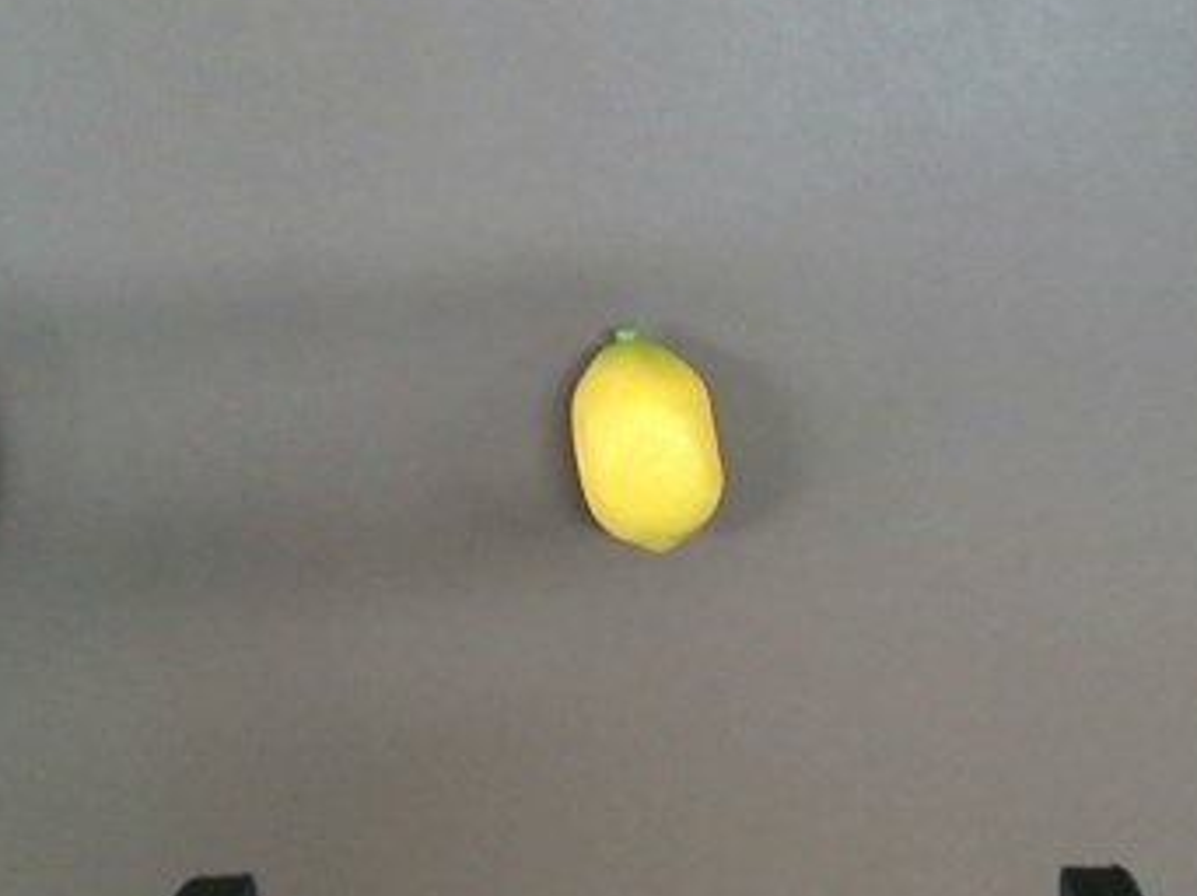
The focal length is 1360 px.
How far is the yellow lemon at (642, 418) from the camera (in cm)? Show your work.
True size ≈ 9.4 cm
Edge pixels: (628, 331), (664, 552)
Size in the image = √((664 - 628)² + (552 - 331)²) = 224 px
Depth = focal length × true size / size in the image = 1360 × 9.4 / 224 = 57.1 cm
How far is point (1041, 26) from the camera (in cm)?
57.4
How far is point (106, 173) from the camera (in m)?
0.583
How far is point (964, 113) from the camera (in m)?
0.582
